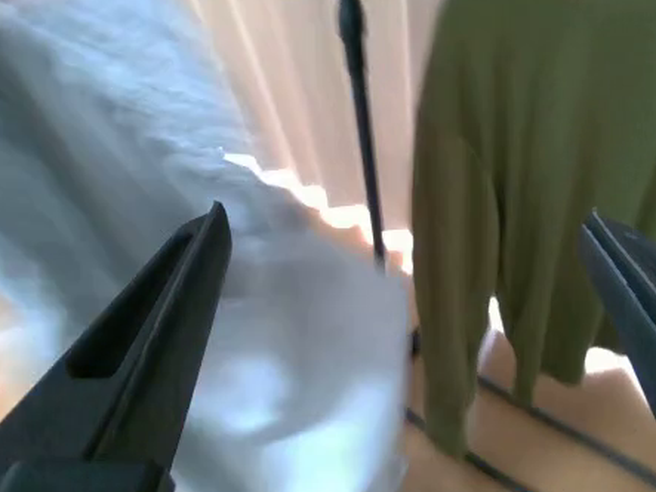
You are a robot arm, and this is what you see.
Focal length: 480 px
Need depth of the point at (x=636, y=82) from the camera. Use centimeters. 33.5 centimeters
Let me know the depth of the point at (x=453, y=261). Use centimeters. 45.9 centimeters
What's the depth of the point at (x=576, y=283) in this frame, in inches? 19.1 inches
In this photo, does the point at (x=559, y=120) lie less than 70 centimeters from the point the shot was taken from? yes
